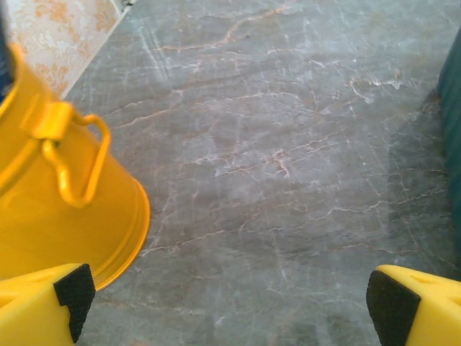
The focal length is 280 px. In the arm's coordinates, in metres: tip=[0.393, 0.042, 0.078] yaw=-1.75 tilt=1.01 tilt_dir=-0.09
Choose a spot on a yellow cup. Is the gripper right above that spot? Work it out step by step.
Yellow cup: at (65, 202)
Spot straight below the gripper: (252, 304)
Offset right in the image ≈ -0.070 m
Offset up in the image ≈ 0.033 m
Image right, in the arm's axes = (cos(yaw), sin(yaw)) = (cos(-1.75), sin(-1.75)) = (-0.178, -0.984)
Image up, in the arm's axes = (-sin(yaw), cos(yaw)) = (0.984, -0.178)
Move = offset right * image right + offset up * image up = -0.070 * (-0.178, -0.984) + 0.033 * (0.984, -0.178) = (0.045, 0.063) m
New position = tip + move = (0.393, 0.042) + (0.045, 0.063) = (0.438, 0.105) m
Distance to move = sqrt(0.045^2 + 0.063^2) = 0.077 m
Lined up (within 0.02 m)? 0.077 >= 0.02, so no
